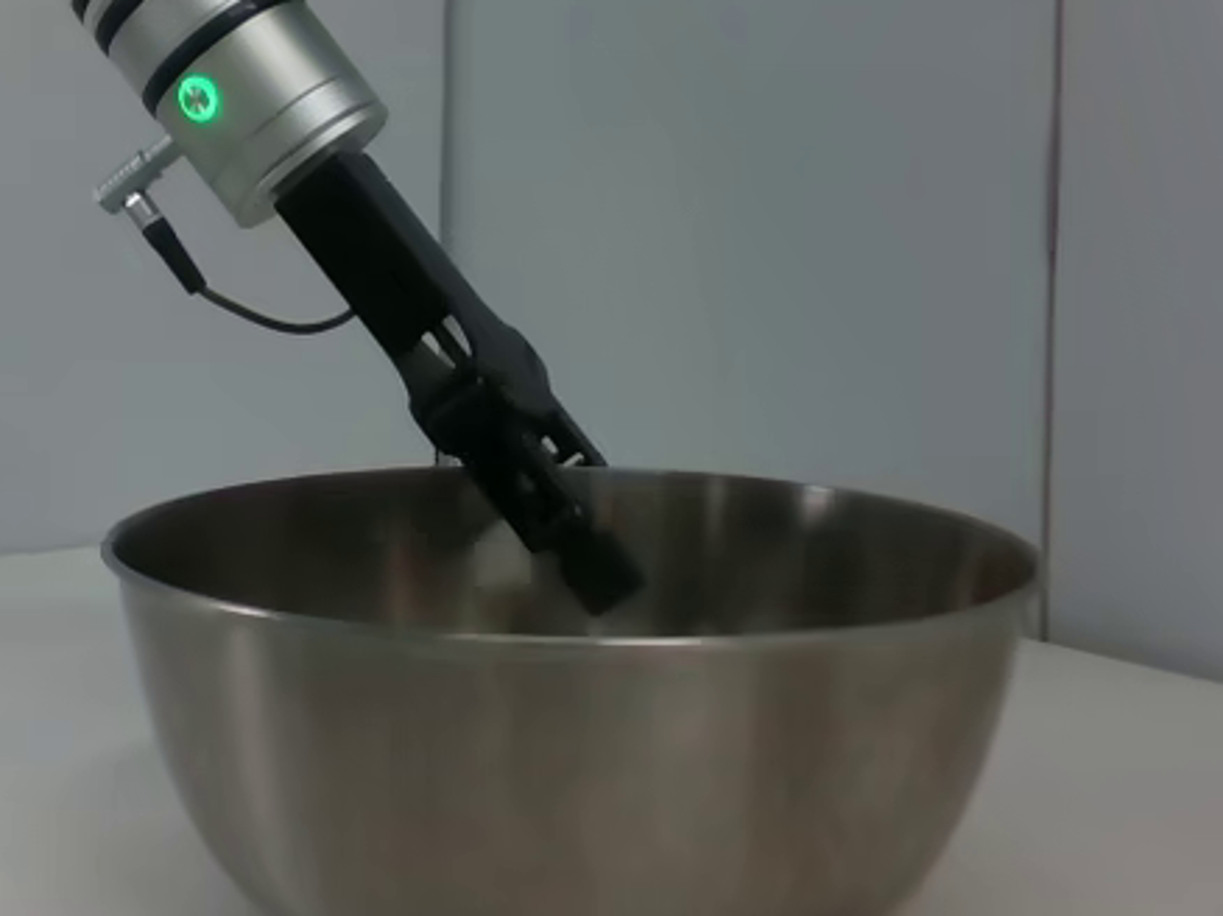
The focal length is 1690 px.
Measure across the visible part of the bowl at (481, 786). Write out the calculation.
Physical size ≈ 18.0 cm
Opposite edges: (154, 728), (995, 728)
Size in pixels = 995 − 154 = 841 px
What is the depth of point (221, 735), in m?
0.354
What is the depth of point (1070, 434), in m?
0.703
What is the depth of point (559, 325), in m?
0.957
